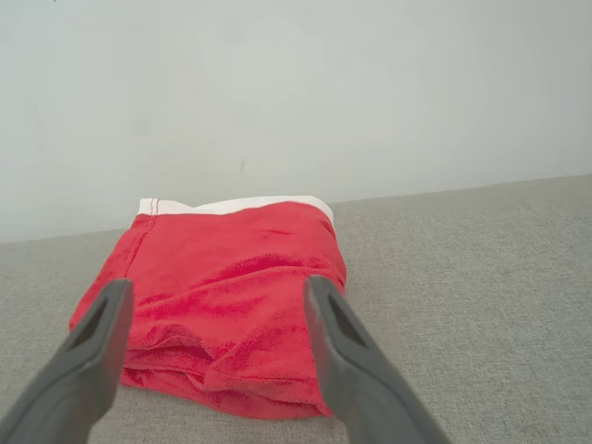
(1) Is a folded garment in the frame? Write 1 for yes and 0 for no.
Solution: 1
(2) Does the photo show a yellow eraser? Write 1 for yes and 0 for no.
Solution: 0
